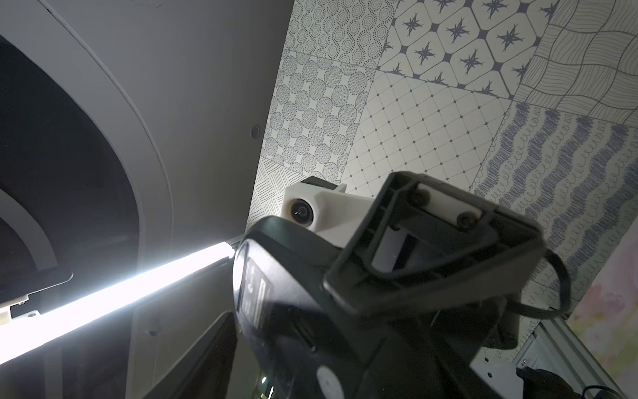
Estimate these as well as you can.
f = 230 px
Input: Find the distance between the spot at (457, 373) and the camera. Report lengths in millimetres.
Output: 64 mm or so.
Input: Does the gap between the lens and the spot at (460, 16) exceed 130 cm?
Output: No.
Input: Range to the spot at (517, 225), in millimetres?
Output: Maybe 98 mm.
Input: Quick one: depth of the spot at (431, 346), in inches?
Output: It's 2.9 in away.
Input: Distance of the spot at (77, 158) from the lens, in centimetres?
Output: It's roughly 128.1 cm from the lens.
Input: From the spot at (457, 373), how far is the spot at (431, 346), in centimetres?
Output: roughly 1.0 cm
